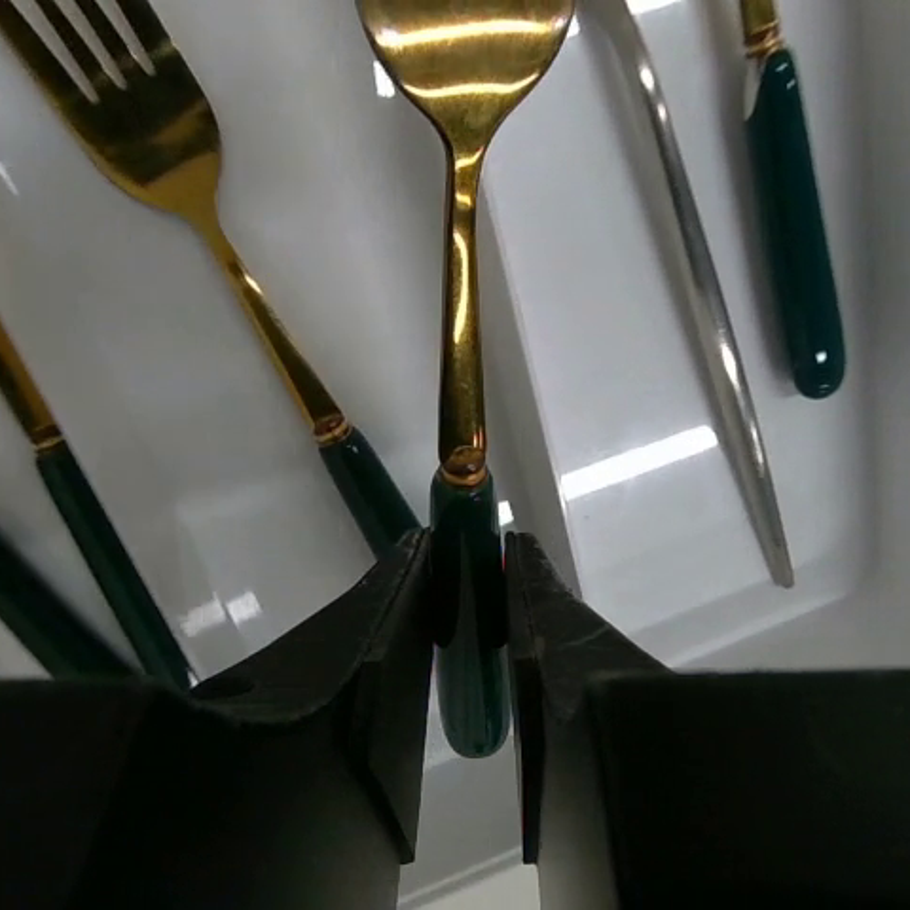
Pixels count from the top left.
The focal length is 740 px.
[INFO] the dark green handle seen at 797,241 estimated length (cm): 8
[INFO] farther from lens, the white tray or the spoon seen at 467,61: white tray
[INFO] dist the dark green handle seen at 797,241 to the white tray seen at 194,446 (cm): 14
